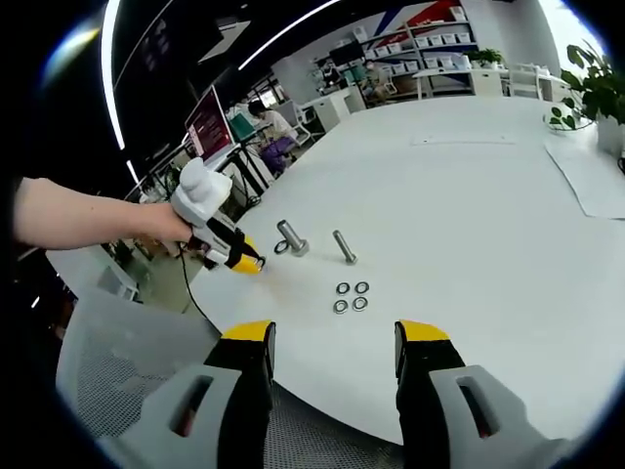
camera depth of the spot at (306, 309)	26.6 centimetres.
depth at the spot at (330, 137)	82.7 centimetres.
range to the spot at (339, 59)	297.4 centimetres.
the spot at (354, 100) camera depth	320.9 centimetres.
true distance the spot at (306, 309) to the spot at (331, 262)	8.2 centimetres.
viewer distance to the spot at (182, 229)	24.9 centimetres.
